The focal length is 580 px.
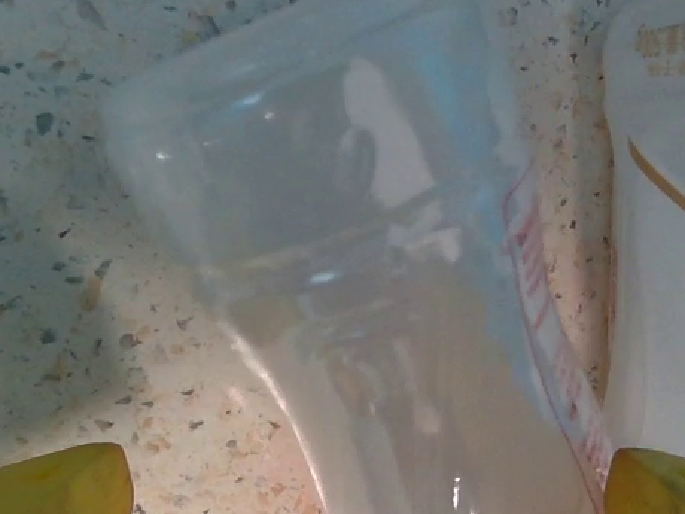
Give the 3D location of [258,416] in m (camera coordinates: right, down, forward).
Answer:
(-0.017, 0.033, 0.120)

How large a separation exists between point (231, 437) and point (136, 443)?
0.019m

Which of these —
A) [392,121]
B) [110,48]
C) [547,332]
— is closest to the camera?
[110,48]

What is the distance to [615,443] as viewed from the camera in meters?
0.141

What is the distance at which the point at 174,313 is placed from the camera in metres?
0.109

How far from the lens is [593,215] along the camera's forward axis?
156mm

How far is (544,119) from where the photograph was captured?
14.2 cm

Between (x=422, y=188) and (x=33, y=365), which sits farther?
(x=422, y=188)

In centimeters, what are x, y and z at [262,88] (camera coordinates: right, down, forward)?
(-1.4, -3.0, 10.6)

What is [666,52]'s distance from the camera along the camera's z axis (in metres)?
0.113

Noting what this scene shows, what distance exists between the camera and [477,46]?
127 mm

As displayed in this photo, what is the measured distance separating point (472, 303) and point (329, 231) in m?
0.038

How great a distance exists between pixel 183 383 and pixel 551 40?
0.115 m

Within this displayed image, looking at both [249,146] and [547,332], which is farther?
[547,332]

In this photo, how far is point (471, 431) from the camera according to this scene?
13.2cm

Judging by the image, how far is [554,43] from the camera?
0.140 m

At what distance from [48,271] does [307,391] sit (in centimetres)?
5.5

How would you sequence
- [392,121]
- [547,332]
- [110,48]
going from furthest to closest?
[547,332]
[392,121]
[110,48]

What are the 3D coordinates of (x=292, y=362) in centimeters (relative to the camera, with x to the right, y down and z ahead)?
(-1.0, 2.2, 11.9)

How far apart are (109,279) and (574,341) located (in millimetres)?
123

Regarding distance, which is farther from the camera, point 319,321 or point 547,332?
point 547,332

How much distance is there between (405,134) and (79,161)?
0.201 feet

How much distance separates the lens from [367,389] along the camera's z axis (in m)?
0.124
